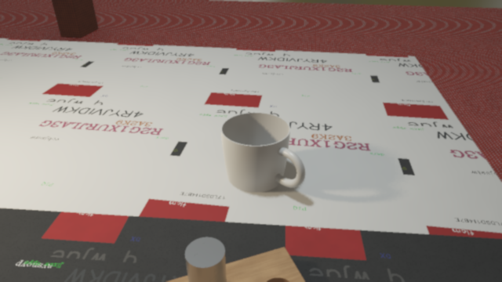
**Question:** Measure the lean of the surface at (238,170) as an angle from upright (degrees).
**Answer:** 5 deg

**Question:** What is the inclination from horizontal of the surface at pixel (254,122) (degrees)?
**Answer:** 88 deg

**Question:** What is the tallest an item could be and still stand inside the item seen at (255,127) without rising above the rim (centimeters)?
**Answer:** 6.4cm

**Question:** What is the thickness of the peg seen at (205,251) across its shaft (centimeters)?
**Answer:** 3.2cm

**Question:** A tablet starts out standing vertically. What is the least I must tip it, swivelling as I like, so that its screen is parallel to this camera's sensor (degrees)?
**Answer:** 31 deg

